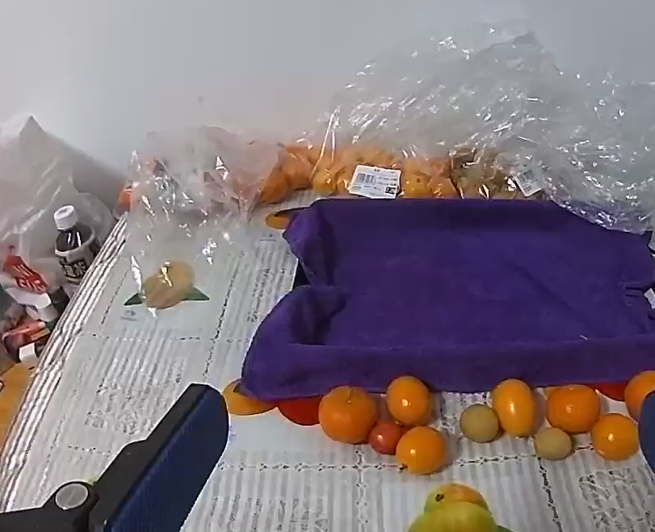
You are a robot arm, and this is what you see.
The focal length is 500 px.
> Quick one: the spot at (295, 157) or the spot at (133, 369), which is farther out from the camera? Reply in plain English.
It's the spot at (295, 157).
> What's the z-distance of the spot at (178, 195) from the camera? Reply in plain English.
It's 20.3in away.
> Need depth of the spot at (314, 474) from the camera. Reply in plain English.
Roughly 12.5in from the viewpoint.
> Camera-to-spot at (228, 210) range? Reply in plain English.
It's about 20.3in away.
